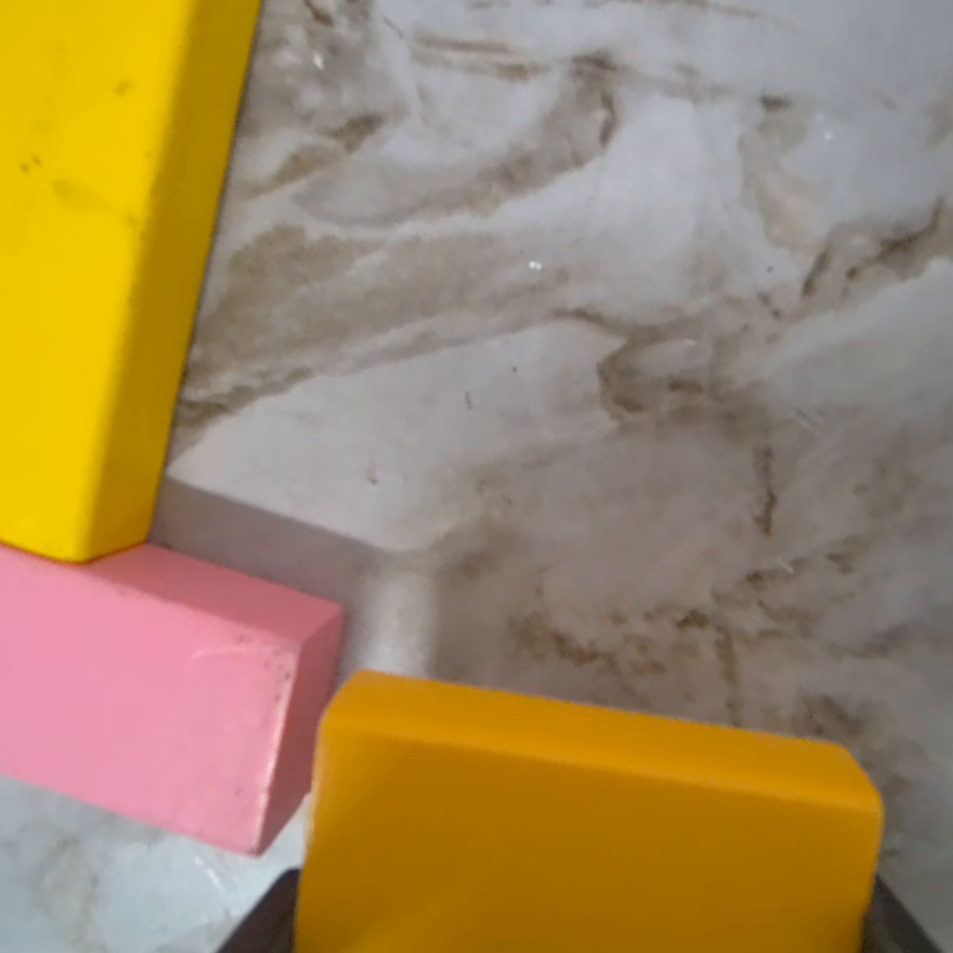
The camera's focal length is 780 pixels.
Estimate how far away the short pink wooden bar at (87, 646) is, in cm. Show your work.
Physical size ≈ 2.9 cm
Edge pixels: (42, 787), (117, 554)
Size in the image = √((117 - 42)² + (787 - 554)²) = 245 px
Depth = focal length · physical size / size in the image = 780 · 2.9 / 245 = 9.2 cm
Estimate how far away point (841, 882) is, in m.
0.08
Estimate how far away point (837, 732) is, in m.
0.10
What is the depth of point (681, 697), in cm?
10.5
